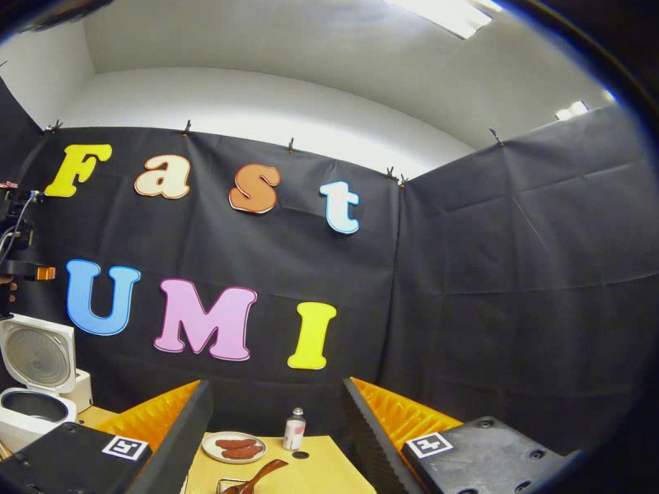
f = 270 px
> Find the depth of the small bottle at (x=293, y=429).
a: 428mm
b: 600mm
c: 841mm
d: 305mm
b
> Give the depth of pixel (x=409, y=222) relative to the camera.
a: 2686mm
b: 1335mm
b
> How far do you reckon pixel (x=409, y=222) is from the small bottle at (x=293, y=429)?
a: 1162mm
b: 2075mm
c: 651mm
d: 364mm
a
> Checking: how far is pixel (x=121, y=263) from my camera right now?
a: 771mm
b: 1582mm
a
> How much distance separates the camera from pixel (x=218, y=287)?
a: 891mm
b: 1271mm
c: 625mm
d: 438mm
a
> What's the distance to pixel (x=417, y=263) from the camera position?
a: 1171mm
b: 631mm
a
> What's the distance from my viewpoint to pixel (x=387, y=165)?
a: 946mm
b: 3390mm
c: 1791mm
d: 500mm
c
